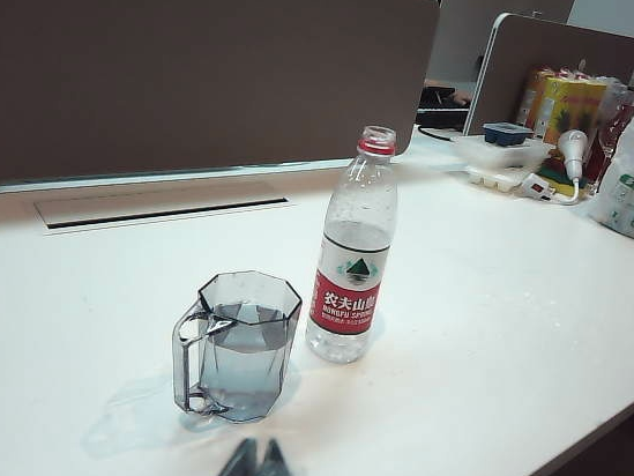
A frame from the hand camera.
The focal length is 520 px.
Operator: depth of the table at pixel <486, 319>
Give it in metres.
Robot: Roughly 0.644 m.
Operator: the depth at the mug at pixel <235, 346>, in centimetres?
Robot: Around 39.1 cm.
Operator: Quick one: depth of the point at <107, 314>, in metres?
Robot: Close to 0.539 m.
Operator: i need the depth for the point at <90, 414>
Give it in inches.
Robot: I'd say 16.4 in.
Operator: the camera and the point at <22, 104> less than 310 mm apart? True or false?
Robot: false
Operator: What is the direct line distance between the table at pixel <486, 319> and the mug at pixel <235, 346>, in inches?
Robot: It's about 14.6 in.
